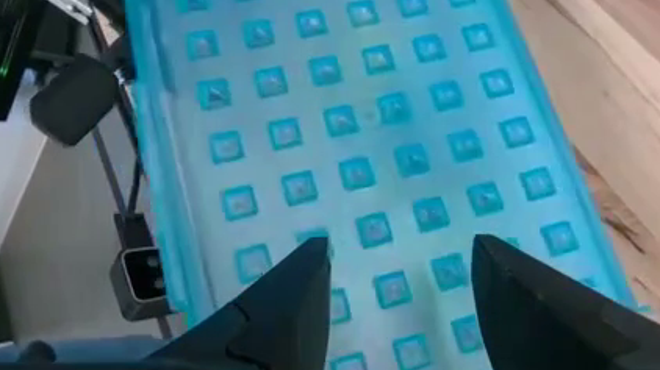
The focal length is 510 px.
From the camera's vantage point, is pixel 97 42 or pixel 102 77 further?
pixel 97 42

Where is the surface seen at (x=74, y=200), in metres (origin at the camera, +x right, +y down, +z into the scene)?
(-1.244, 0.074, 2.552)

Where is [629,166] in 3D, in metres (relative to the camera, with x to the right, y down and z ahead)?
(0.116, -0.007, 0.190)

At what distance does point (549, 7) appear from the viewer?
0.211 metres

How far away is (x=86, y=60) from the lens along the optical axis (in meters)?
0.206

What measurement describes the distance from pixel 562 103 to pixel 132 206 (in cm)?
34.3

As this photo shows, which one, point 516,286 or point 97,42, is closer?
point 516,286

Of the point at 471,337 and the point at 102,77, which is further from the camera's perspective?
the point at 102,77

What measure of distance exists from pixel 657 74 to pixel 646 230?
5.9 centimetres

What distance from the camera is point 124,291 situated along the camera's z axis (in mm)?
366

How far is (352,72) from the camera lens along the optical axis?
0.164 m

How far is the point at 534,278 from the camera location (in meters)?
0.081

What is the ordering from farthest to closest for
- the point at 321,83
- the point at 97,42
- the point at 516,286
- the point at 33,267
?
1. the point at 33,267
2. the point at 97,42
3. the point at 321,83
4. the point at 516,286

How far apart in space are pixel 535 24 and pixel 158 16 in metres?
0.154

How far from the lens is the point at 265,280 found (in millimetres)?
83

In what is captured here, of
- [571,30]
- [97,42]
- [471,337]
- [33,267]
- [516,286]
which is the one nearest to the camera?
[516,286]

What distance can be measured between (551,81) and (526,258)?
146mm

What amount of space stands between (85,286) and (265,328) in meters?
2.686

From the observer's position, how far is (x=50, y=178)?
276.7 cm

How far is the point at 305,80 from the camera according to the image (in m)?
0.163

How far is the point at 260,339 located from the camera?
0.064 m

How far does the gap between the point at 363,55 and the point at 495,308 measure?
0.332 feet

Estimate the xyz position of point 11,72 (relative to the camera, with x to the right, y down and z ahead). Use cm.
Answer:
(-41.8, -14.9, 68.6)
